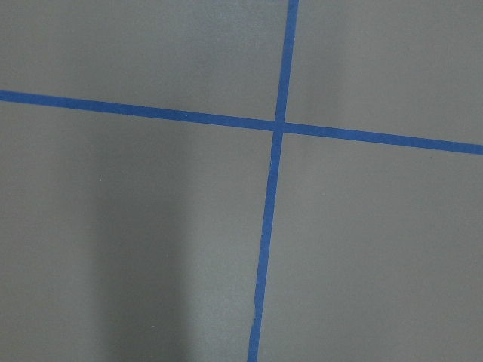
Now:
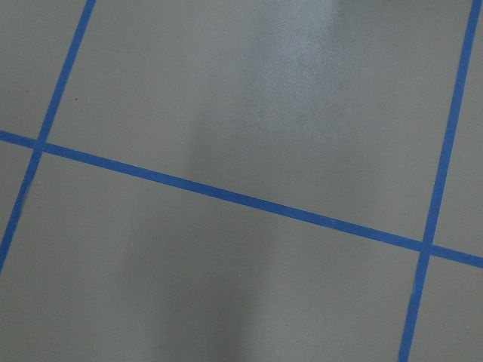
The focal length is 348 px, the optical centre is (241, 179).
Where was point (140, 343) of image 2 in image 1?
[18, 258]
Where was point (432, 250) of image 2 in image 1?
[284, 127]
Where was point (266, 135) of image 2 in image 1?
[105, 35]
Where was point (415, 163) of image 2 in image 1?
[260, 44]
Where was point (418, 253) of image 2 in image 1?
[272, 132]
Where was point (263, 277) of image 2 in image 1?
[125, 178]
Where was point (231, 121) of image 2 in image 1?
[66, 25]
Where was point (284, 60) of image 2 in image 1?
out of view
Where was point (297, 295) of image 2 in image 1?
[162, 189]
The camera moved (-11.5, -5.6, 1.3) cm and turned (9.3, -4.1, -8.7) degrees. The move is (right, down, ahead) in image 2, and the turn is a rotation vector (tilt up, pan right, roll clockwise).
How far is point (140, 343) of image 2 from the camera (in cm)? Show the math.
Match in image 1: (18, 258)
Lens distortion: small
With the camera's turn undone = (18, 258) rotated by (-9.3, 4.1, 8.7) degrees = (30, 281)
Disparity in x = 30 − 140 = -110 px
Pixels from centre = 30 − 241 = -211 px
Depth = (focal length × move right − pixels from centre × move ahead) ÷ disparity = (348 × (-11.5) − (-211) × 1.3) ÷ (-110) = (-4002 − (-274.3)) ÷ (-110) = -3727.7 ÷ (-110) = 33.9 cm
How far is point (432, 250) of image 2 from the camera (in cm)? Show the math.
Match in image 1: (284, 127)
Lens distortion: small
With the camera's turn undone = (284, 127) rotated by (-9.3, 4.1, 8.7) degrees = (312, 192)
Disparity in x = 312 − 432 = -120 px
Pixels from centre = 312 − 241 = 71 px
Depth = (focal length × move right − pixels from centre × move ahead) ÷ disparity = (348 × (-11.5) − 71 × 1.3) ÷ (-120) = (-4002 − 92.3) ÷ (-120) = -4094.3 ÷ (-120) = 34.1 cm
